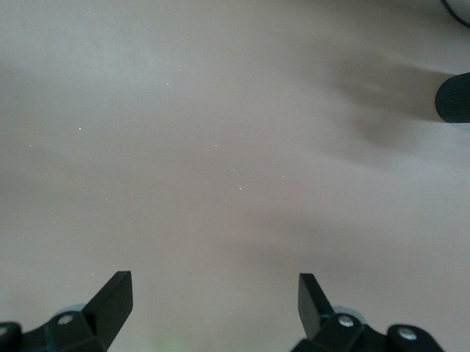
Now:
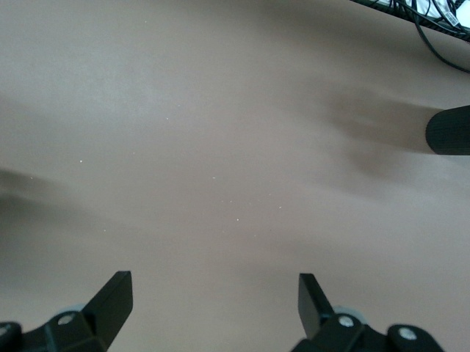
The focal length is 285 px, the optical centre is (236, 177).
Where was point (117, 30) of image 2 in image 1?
out of view
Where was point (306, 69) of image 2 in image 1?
[312, 31]
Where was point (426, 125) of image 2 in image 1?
[436, 91]
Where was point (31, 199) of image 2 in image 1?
[31, 167]
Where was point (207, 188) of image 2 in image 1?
[209, 157]
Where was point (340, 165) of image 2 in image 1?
[345, 133]
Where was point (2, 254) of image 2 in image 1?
[5, 222]
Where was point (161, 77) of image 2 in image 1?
[160, 39]
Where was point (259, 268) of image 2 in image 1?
[261, 237]
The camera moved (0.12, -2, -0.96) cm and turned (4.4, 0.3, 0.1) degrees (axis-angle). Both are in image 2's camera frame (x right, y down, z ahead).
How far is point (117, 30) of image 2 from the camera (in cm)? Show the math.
Match in image 1: out of view, so can't triangulate
Depth: about 54.6 cm
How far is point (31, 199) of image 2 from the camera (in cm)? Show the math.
Match in image 1: (31, 167)
Lens distortion: small
With the camera's turn undone = (31, 167) rotated by (-4.4, -0.3, -0.1) degrees = (29, 189)
Disparity in y = 189 - 199 = -10 px
Pixels from centre = 189 - 177 = 12 px
Depth = (focal length * move down - pixels from centre * move ahead) / disparity = (285 * (-2) - 12 * (-0.96)) / (-10) = (-570 - (-11.52)) / (-10) = -558.48 / (-10) = 55.8 cm
